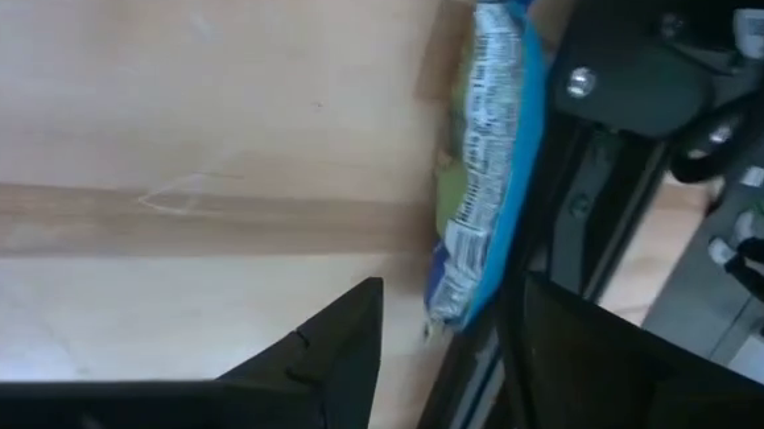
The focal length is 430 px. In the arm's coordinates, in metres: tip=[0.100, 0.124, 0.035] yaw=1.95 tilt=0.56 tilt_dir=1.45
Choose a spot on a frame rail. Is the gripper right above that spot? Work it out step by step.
Frame rail: at (611, 178)
Spot straight below the gripper: (373, 195)
Offset right in the image ≈ 0.096 m
Offset up in the image ≈ -0.008 m (as if seen from straight overhead; perspective puts the point's pixel above the landing spot)
Image right, in the arm's axes = (cos(yaw), sin(yaw)) = (cos(1.95), sin(1.95)) = (-0.370, 0.929)
Image up, in the arm's axes = (-sin(yaw), cos(yaw)) = (-0.929, -0.370)
Move = offset right × image right + offset up × image up = 0.096 × (-0.370, 0.929) + (-0.008) × (-0.929, -0.370) = (-0.028, 0.092) m
New position = tip + move = (0.100, 0.124) + (-0.028, 0.092) = (0.072, 0.216) m
Length of the move = √((-0.028)² + 0.092²) = 0.096 m
Lined up (within 0.02 m)? 0.096 ≥ 0.02, so no
